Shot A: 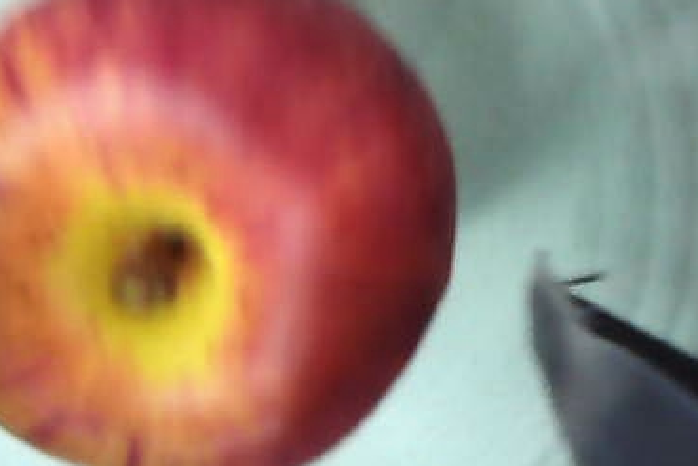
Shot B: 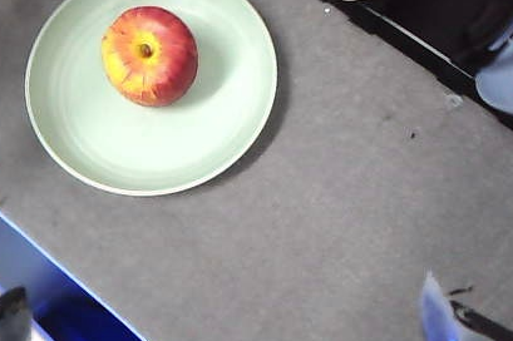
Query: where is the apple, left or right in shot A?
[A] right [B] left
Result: B
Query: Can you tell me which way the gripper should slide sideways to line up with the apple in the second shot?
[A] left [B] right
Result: A
